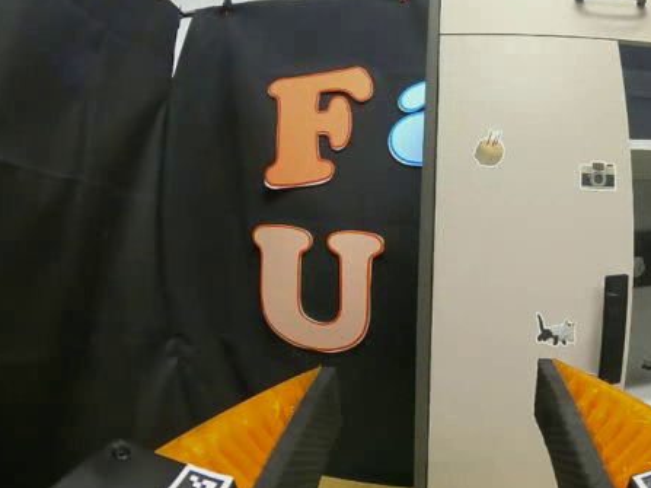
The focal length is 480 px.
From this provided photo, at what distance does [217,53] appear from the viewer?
1263 millimetres

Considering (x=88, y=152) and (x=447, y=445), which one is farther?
(x=88, y=152)

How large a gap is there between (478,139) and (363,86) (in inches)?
26.09

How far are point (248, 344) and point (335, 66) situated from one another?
2.812ft

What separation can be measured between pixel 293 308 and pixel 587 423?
1030 mm

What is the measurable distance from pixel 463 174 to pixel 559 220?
0.126 m

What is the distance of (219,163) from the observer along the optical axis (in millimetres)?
1231

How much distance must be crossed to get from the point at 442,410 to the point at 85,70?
0.991 metres

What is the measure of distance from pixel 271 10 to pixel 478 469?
141.1cm

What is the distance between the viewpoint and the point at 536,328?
1.542ft

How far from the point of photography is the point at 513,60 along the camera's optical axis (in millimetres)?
489

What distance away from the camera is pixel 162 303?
1.199 m

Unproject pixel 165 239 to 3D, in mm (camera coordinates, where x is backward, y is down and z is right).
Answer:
(-1203, 1, -433)

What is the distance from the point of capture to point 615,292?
420 millimetres

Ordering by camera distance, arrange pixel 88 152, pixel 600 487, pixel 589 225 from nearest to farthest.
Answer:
pixel 600 487
pixel 589 225
pixel 88 152

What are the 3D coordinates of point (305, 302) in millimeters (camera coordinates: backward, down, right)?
(-1103, 158, -52)

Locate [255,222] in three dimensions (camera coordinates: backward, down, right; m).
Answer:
(-1.165, -0.057, -0.178)

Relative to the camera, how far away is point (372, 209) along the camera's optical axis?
1048 mm

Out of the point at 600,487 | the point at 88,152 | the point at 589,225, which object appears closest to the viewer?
the point at 600,487

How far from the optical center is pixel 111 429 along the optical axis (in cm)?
89.6

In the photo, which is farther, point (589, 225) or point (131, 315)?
point (131, 315)

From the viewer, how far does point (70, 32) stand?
778 mm

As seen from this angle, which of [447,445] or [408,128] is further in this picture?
[408,128]
